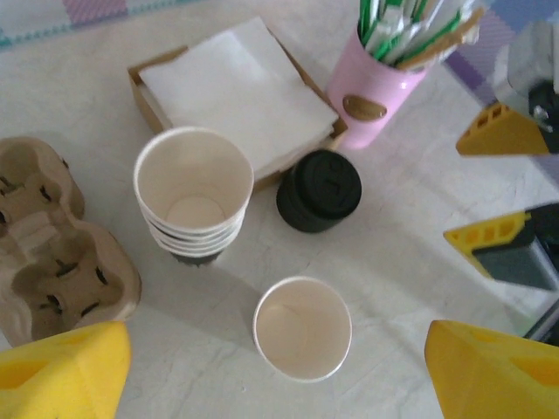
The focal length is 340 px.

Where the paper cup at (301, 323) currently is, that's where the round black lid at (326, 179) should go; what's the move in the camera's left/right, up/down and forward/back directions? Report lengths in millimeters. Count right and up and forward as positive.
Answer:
-28, -169, +11
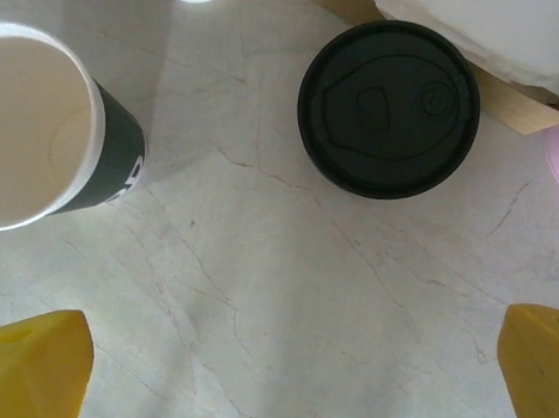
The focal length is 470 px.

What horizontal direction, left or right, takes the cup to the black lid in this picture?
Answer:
right
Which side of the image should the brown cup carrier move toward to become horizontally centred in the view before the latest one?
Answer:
right
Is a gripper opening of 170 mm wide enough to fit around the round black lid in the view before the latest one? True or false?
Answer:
true
